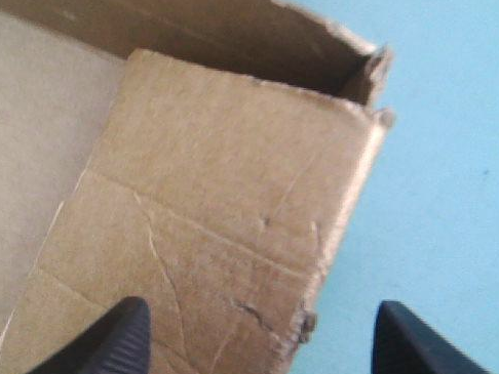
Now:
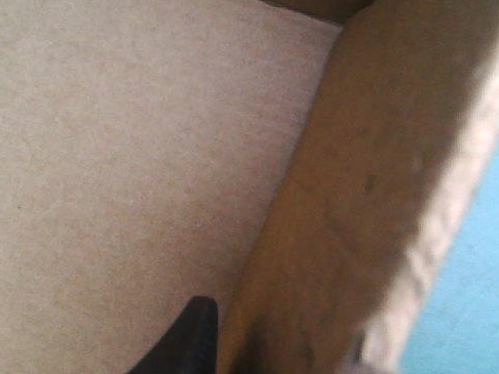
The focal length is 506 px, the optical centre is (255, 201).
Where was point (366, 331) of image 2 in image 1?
moved
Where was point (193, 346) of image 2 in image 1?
on the gripper
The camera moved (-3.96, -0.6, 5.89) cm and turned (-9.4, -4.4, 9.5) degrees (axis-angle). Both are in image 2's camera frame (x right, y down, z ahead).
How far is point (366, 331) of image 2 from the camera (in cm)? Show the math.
Match in image 1: it moved, so can't triangulate
Depth by eye: about 6.2 cm
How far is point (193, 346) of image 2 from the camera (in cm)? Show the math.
Match in image 1: it moves with the camera, so can't triangulate
Depth by eye: about 9.3 cm
